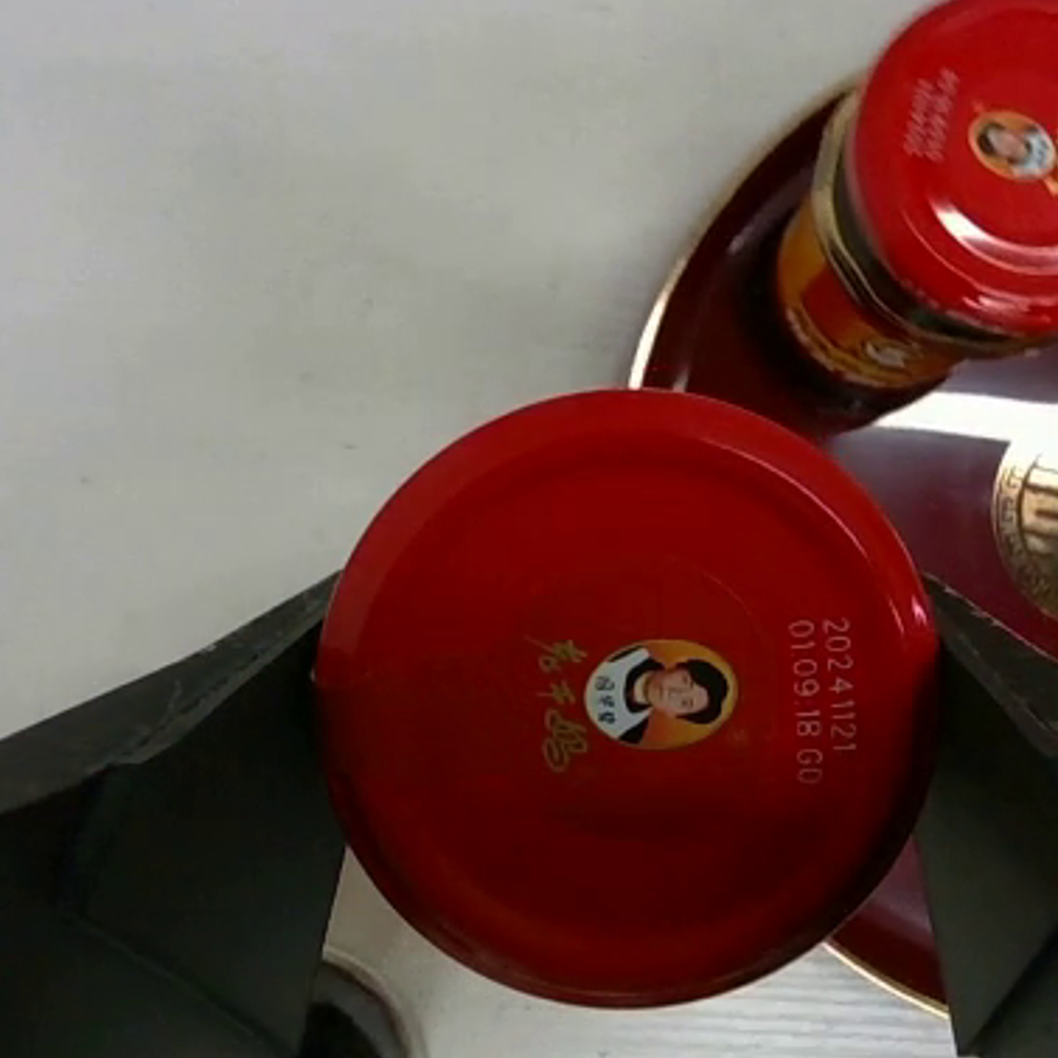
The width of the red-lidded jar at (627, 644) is 6 centimeters.
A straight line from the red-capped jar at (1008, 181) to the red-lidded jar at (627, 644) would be 13 centimeters long.
